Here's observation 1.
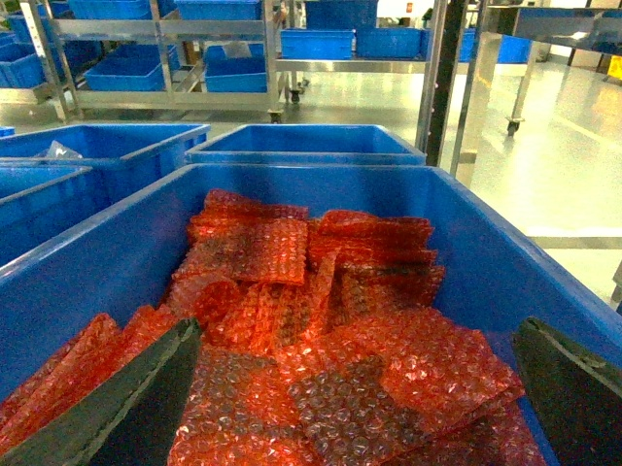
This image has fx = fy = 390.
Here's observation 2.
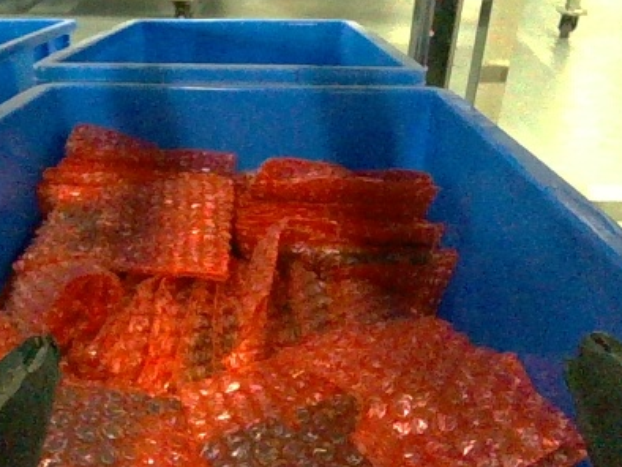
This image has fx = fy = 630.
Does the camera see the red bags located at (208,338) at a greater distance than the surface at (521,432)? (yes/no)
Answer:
Yes
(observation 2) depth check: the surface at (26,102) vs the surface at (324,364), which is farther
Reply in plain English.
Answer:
That would be the surface at (26,102).
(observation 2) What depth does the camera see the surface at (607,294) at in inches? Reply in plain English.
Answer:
Depth: 10.0 inches.
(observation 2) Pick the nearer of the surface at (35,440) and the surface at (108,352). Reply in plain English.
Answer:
Should be the surface at (35,440).
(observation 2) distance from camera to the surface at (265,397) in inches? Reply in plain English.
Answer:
The camera is 10.8 inches from the surface at (265,397).
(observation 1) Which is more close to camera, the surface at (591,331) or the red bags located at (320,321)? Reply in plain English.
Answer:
The surface at (591,331) is in front.
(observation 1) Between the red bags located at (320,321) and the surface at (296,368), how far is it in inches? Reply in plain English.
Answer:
They're about 2.3 inches apart.
